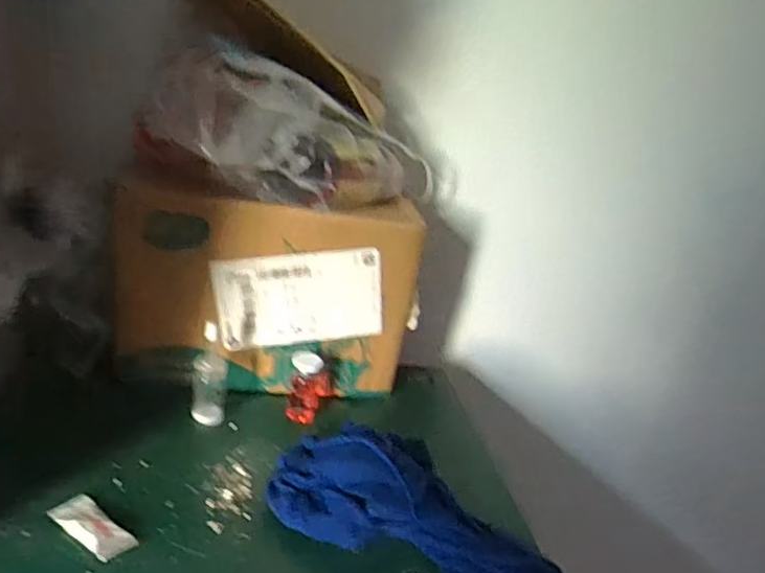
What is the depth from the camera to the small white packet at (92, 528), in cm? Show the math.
Opposite edges: (64, 502), (122, 554)
Actual size across the line of sight ≈ 4.6 cm
Size in pixels = √((122 − 64)² + (554 − 502)²) = 78 px
Focal length ≈ 600 px
Depth = focal length × actual size ÷ size in pixels = 600 × 4.6 ÷ 78 = 35.4 cm
